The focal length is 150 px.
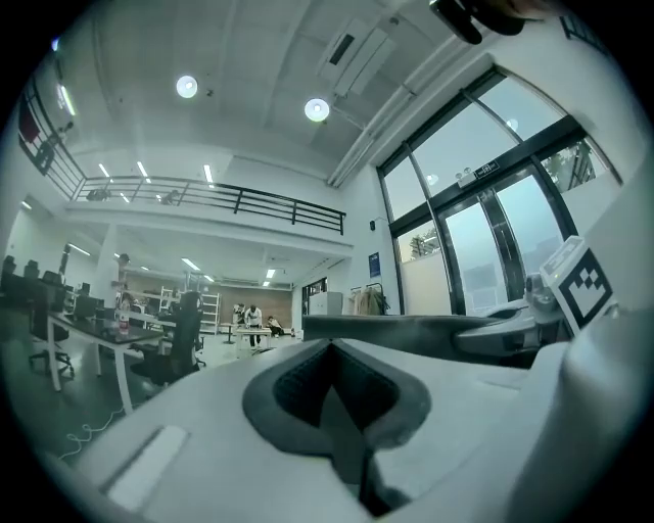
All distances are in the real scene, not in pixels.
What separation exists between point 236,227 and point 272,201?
1021 millimetres

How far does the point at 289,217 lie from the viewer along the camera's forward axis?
3.334 meters

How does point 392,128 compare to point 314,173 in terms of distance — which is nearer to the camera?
point 392,128

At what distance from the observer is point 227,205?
273.7 centimetres

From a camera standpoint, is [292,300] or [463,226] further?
[292,300]

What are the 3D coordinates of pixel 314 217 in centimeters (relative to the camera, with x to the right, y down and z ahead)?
(-34.7, -109.6, 360.7)

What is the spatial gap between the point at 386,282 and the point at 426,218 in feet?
4.136

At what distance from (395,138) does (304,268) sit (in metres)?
4.448

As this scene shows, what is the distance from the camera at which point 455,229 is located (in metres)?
1.770

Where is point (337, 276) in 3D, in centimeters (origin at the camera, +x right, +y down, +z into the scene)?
(24.3, 37.2, 409.5)

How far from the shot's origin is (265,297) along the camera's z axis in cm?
638.0

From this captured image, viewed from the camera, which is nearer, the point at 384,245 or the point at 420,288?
the point at 420,288

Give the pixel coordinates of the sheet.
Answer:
[409,328]

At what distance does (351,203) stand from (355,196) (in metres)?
0.218

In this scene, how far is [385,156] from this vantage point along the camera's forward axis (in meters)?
3.027

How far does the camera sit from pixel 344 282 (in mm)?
3696

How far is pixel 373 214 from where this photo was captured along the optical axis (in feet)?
9.779

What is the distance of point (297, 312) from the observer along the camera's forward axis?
6532mm
